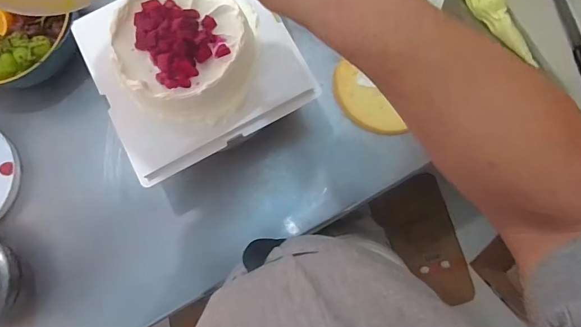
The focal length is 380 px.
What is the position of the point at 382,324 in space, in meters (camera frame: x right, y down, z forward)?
(0.065, 0.113, 0.281)

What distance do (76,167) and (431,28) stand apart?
67.2cm

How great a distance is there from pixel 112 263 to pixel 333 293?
0.46 m

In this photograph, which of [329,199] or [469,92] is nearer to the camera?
[469,92]

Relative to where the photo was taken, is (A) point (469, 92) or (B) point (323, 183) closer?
(A) point (469, 92)

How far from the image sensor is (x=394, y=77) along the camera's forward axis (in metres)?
0.23

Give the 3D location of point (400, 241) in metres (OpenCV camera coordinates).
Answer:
(0.431, 0.305, 1.536)

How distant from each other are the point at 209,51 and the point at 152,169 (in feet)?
0.60

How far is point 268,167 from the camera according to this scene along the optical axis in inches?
26.89

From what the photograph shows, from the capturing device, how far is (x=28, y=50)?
1.967 feet

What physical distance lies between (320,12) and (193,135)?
1.176ft

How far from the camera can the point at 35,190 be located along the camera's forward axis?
67.0 cm

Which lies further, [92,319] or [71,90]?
[71,90]

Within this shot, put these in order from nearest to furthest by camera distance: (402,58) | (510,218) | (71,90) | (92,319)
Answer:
(402,58) < (510,218) < (92,319) < (71,90)

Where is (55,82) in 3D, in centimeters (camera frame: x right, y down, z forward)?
(-48.0, -16.6, 75.8)

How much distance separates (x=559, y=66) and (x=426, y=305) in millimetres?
633

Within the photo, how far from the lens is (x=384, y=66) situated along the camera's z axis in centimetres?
22.6

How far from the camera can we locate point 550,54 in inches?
28.12

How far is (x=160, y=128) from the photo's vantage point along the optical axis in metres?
0.54

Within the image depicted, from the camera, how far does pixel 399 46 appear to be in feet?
0.70

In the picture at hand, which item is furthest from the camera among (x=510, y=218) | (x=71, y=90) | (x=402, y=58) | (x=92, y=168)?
(x=71, y=90)

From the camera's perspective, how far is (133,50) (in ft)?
1.63

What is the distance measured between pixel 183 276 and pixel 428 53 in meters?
0.56
